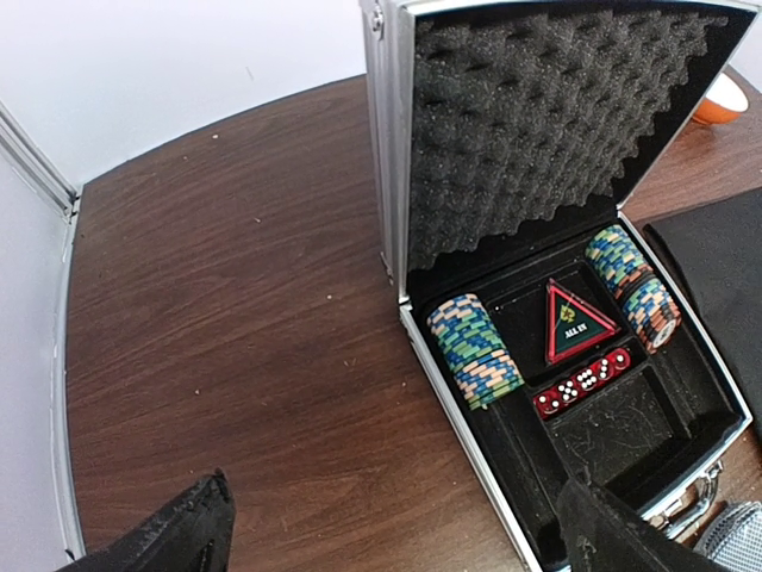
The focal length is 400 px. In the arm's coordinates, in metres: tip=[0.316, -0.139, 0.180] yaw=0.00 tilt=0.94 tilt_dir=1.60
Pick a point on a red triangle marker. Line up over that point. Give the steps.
Red triangle marker: pixel (578, 327)
Where the gripper would land: (409, 499)
Error right in the image ~ 0.128 m
Error up in the image ~ 0.115 m
Image right, in the arm's axes = (cos(yaw), sin(yaw)) = (cos(0.00), sin(0.00)) = (1.000, 0.000)
Image up, in the arm's axes = (-sin(yaw), cos(yaw)) = (0.000, 1.000)
Move = error right * image right + error up * image up = 0.128 * (1.000, 0.000) + 0.115 * (0.000, 1.000) = (0.128, 0.115) m
Target = tip + move = (0.316, -0.139) + (0.128, 0.115) = (0.444, -0.024) m
Distance to move = sqrt(0.128**2 + 0.115**2) = 0.172 m
Lined up to begin with (within 0.02 m)? 0.172 >= 0.02, so no
